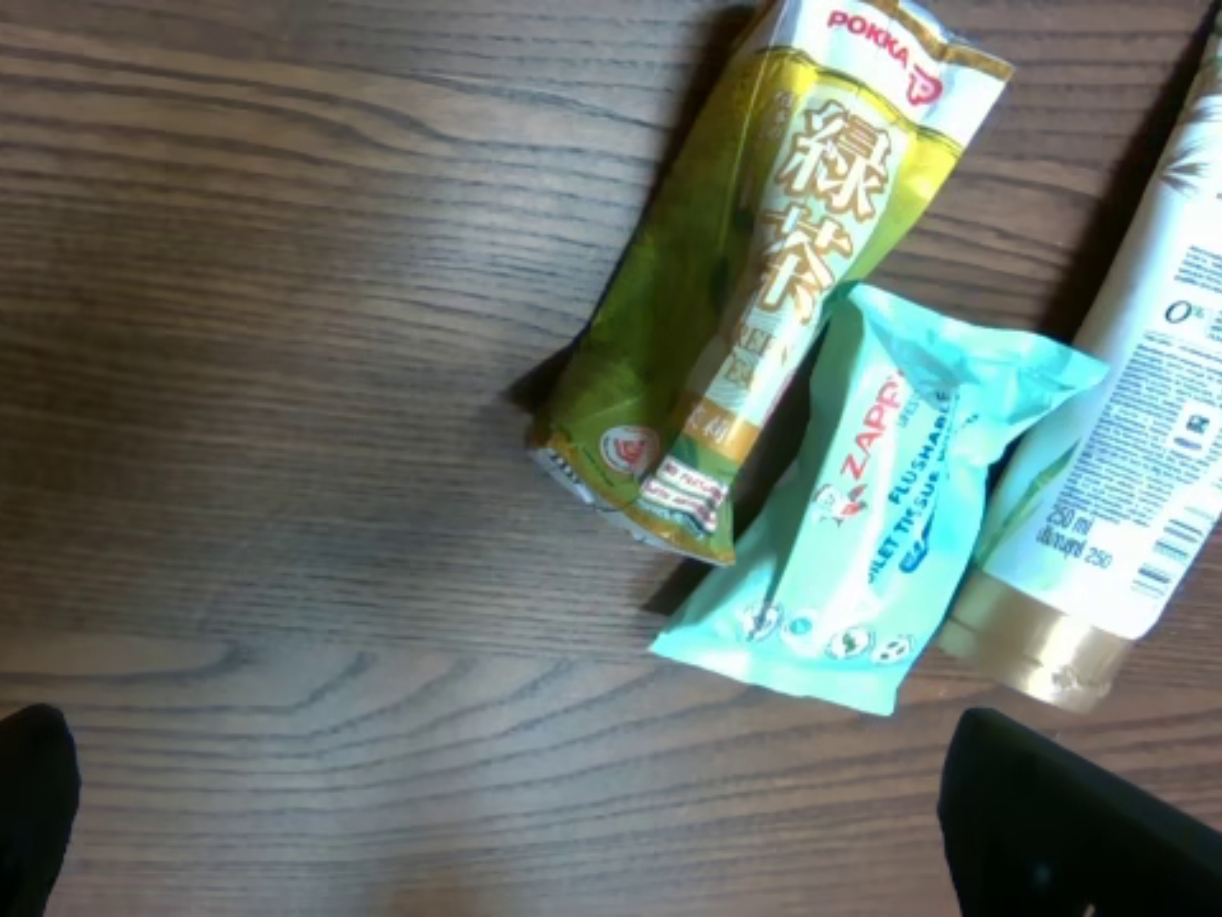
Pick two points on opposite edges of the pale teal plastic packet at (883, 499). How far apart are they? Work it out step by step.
Physical span: about 11.6 cm
Edges: (782, 690), (976, 326)
Span in the image = sqrt((976 - 782)^2 + (690 - 326)^2) = 412 px
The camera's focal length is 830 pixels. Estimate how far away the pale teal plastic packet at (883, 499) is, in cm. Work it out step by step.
Distance = focal length * physical span / span in the image = 830 * 11.6 / 412 = 23.4 cm
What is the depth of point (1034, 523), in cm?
22.5
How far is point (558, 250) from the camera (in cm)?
22.5
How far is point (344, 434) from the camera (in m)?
0.234
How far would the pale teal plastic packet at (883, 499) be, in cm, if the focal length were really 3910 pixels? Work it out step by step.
Distance = focal length * physical span / span in the image = 3910 * 11.6 / 412 = 110.1 cm
